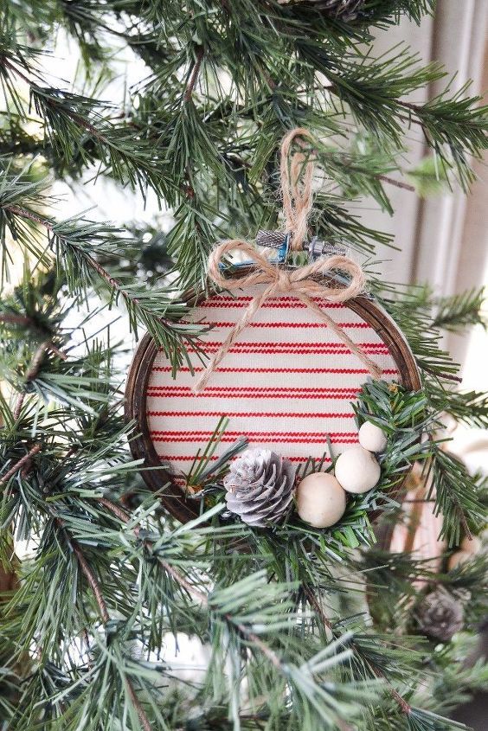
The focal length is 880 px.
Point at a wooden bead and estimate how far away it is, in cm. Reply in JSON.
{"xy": [320, 500], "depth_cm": 29.4}
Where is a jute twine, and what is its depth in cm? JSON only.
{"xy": [289, 278], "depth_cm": 29.0}
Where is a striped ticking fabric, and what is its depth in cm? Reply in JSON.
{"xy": [266, 382], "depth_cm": 30.7}
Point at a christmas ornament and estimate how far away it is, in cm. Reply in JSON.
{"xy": [265, 357], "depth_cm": 30.7}
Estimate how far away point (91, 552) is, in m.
0.279
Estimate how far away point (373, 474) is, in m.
0.297
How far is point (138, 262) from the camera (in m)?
0.386
